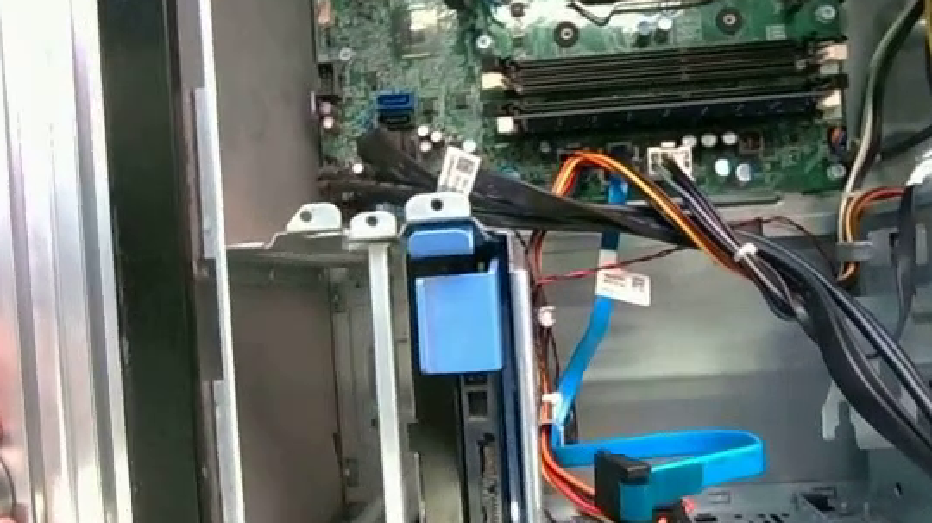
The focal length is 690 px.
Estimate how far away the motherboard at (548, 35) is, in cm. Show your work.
True span ≈ 24.2 cm
Edge pixels: (316, 35), (841, 35)
Span in pixels = 841 - 316 = 525 px
Depth = focal length * true span / span in pixels = 690 * 24.2 / 525 = 31.8 cm
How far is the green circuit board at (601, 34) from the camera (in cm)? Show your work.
True span ≈ 24.3 cm
Edge pixels: (316, 34), (841, 34)
Span in pixels = 841 - 316 = 525 px
Depth = focal length * true span / span in pixels = 690 * 24.3 / 525 = 31.9 cm
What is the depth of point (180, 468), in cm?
17.2
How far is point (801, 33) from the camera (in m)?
0.309
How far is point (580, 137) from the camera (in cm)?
31.5
